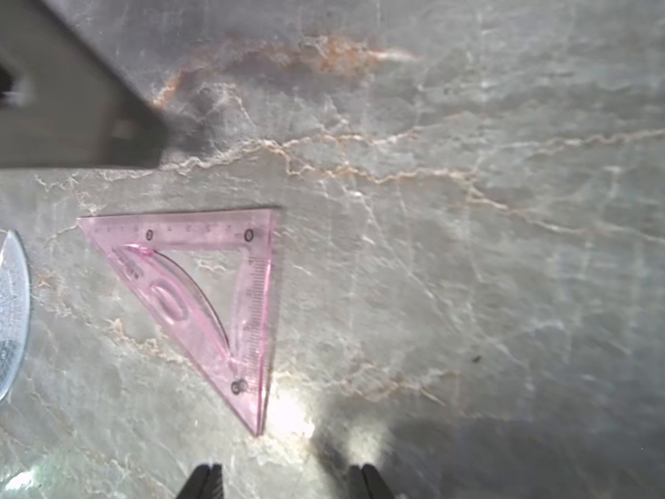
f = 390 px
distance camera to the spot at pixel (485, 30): 11cm
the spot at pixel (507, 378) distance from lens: 10cm
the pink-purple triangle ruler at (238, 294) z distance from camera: 13cm
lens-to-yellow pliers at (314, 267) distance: not in view
